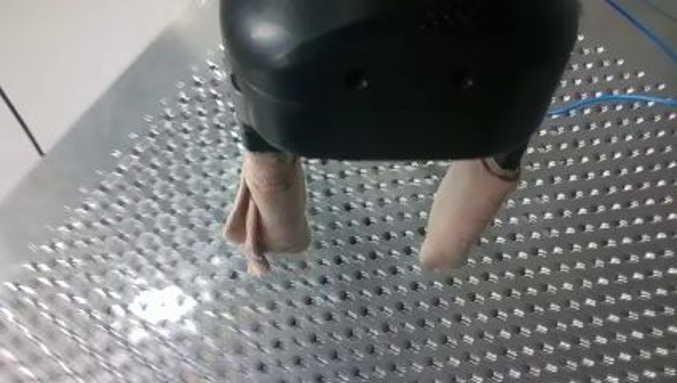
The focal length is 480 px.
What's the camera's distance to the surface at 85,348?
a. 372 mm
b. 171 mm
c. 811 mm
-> a.
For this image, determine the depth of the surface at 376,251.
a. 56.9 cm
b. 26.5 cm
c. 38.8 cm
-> c.
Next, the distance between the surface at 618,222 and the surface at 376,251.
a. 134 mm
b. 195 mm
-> b.
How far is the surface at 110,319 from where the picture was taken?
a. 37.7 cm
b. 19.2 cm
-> a.
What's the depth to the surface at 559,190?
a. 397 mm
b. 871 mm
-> a.
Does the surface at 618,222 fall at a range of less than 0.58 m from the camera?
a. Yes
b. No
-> a.
